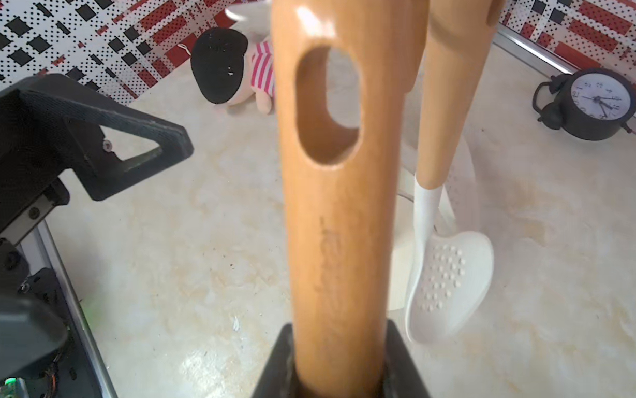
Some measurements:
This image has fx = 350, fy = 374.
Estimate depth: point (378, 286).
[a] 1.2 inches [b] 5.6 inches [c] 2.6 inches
[c] 2.6 inches
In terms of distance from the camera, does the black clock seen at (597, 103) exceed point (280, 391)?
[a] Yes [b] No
[a] Yes
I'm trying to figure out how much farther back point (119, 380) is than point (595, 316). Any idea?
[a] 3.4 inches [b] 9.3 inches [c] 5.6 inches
[a] 3.4 inches
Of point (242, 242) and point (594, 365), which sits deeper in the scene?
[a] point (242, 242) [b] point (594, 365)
[a] point (242, 242)
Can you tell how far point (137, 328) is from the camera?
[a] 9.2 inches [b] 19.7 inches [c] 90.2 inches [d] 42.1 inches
[b] 19.7 inches
